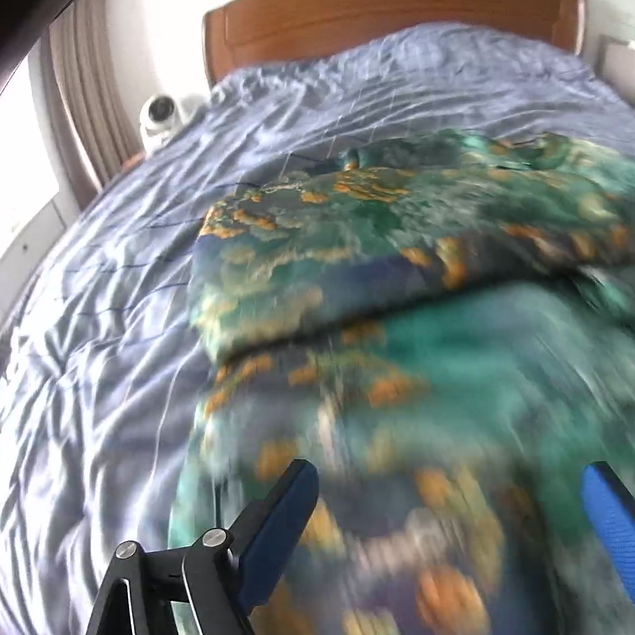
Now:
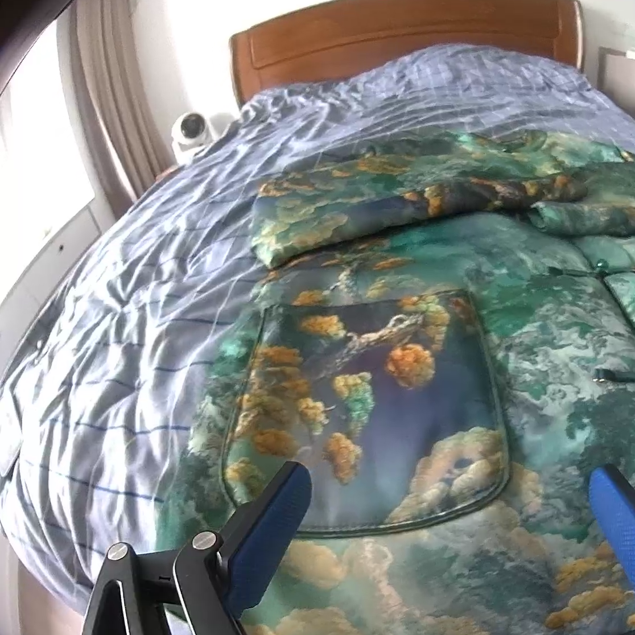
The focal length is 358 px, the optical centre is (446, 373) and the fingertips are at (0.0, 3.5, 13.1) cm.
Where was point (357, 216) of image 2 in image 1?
[337, 292]
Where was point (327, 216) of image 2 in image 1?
[292, 289]
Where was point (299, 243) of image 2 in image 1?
[253, 333]
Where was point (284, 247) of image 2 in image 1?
[233, 339]
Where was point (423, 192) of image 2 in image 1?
[435, 249]
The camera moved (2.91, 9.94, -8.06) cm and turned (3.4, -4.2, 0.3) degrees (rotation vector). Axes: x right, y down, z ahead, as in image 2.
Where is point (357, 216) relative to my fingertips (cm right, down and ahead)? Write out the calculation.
Match in image 1: (337, 292)
Lens distortion: too large to triangulate
Depth by eye ≈ 27.7 cm
Right of the camera ≈ -7.6 cm
Down from the camera ≈ -13.4 cm
Offset = (right, down, depth) - fingertips = (-7.6, -13.4, 27.7) - (0.0, 3.5, 13.1) = (-7.6, -16.9, 14.6) cm
Between the fingers? no
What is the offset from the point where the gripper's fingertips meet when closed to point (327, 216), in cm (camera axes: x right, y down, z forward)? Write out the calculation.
Match in image 1: (292, 289)
Lens distortion: too large to triangulate
Depth by eye ≈ 28.0 cm
Right of the camera ≈ -10.5 cm
Down from the camera ≈ -13.8 cm
Offset = (right, down, depth) - fingertips = (-10.5, -13.8, 28.0) - (0.0, 3.5, 13.1) = (-10.5, -17.3, 14.9) cm
Between the fingers? no
